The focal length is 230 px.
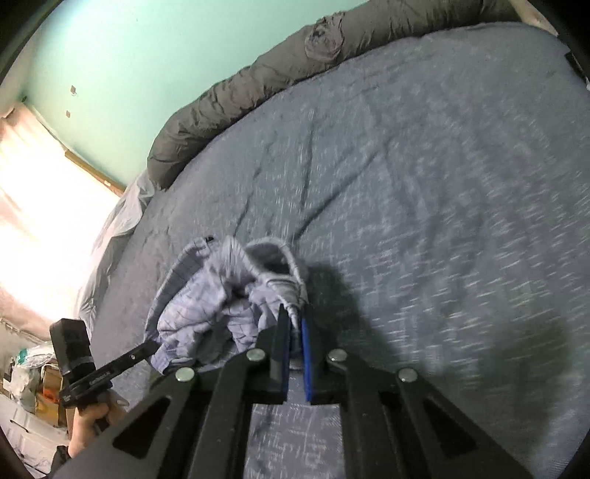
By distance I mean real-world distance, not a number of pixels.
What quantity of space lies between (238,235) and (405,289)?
23.3 centimetres

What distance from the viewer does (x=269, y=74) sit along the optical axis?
23.83 inches

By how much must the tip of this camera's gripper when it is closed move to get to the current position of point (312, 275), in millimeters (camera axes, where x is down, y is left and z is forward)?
(-16, -14, 76)

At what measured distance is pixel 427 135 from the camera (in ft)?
0.644

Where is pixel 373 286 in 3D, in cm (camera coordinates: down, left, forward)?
(2.5, -5.9, 16.4)

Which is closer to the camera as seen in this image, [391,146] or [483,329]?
[483,329]

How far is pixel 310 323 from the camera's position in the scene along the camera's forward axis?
0.324ft

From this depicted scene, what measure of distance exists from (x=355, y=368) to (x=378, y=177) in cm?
19.5

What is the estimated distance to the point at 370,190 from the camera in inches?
8.30

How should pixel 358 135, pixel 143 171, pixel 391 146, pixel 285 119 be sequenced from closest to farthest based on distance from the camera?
pixel 391 146, pixel 358 135, pixel 285 119, pixel 143 171

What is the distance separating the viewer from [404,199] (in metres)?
0.181

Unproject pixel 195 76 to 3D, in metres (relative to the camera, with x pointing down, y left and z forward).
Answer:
(-0.945, 0.532, 0.852)

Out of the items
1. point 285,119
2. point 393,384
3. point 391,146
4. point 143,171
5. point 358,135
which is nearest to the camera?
point 393,384

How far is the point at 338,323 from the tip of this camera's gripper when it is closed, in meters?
0.053

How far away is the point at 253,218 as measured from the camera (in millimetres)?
311

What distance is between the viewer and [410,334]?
0.130m

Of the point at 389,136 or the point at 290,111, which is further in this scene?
the point at 290,111

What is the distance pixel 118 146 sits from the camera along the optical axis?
1233 millimetres

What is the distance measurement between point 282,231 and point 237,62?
1095 millimetres

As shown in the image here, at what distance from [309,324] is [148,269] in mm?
575

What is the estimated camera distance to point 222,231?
0.346 m

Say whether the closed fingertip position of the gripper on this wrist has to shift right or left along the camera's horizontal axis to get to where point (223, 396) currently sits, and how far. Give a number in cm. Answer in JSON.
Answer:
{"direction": "left", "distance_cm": 2.2}

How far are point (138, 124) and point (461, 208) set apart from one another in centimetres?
174.9

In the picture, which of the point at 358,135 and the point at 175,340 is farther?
the point at 358,135

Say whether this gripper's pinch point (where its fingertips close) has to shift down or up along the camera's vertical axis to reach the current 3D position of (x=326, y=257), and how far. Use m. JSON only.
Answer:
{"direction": "up", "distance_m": 0.033}

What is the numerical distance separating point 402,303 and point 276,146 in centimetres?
37.2

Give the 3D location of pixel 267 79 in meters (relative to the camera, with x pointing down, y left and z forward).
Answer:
(-0.600, 0.097, 0.617)
